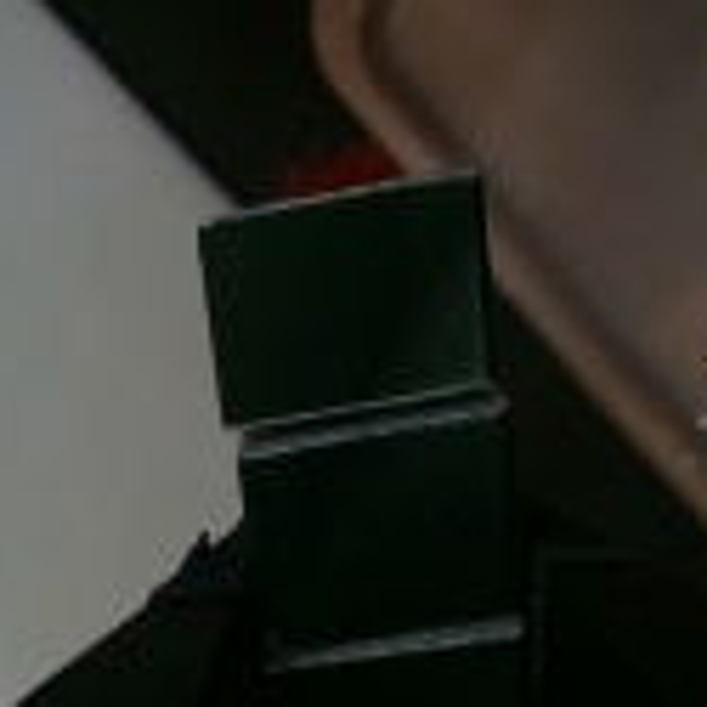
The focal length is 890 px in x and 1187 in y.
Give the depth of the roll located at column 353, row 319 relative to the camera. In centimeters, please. 10.5 centimeters
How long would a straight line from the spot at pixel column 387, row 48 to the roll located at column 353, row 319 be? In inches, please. 6.4 inches
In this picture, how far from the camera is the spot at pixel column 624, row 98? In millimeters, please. 244 millimeters
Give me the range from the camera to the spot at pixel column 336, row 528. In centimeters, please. 10.7 centimeters
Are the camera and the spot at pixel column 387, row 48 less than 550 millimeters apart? yes
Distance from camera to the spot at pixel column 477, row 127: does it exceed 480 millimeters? no
